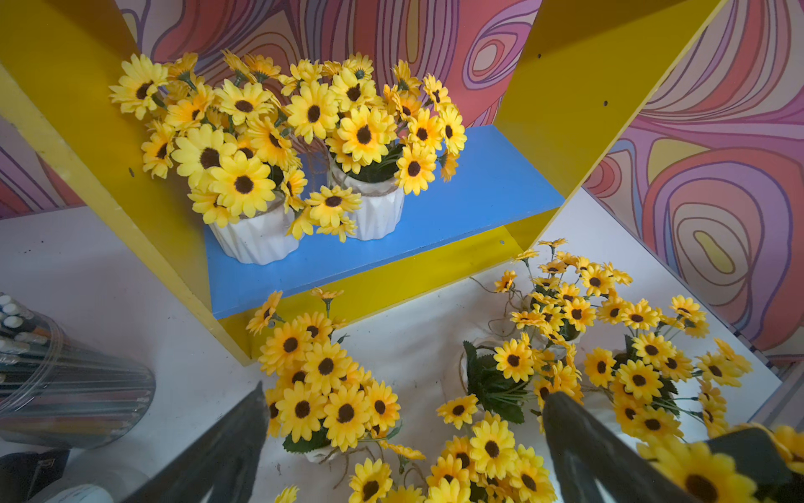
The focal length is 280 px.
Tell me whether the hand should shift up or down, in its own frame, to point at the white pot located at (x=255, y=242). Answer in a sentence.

Move down.

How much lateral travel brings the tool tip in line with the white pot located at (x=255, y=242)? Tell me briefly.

Best guess: 5.6 inches left.

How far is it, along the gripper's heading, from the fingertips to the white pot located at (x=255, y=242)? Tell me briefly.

7.1 inches more.

